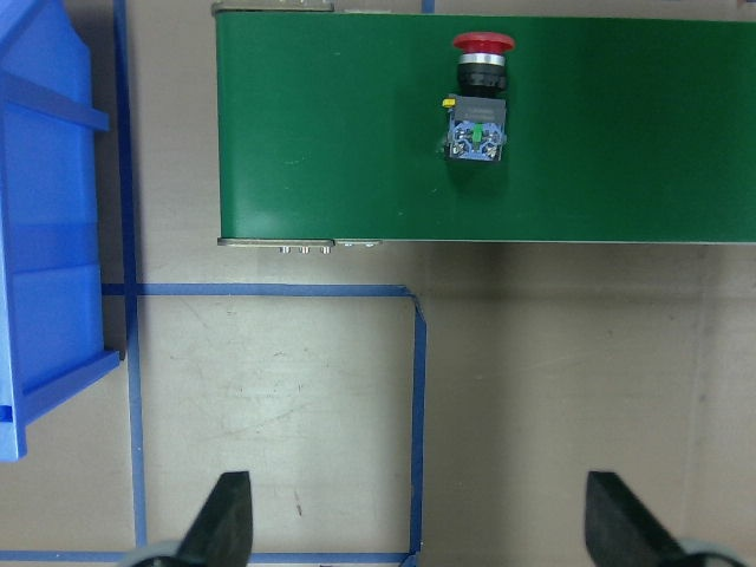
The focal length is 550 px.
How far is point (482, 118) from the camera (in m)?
0.358
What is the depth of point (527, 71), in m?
0.371
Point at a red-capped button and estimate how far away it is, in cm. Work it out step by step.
Pixel: (476, 41)
Edge pixels: (453, 43), (514, 43)
Apparent size = 514 - 453 = 61 px
Physical size ≈ 4.0 cm
Depth = focal length × physical size / apparent size = 550 × 4.0 / 61 = 36.1 cm
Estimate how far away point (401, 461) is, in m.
0.476
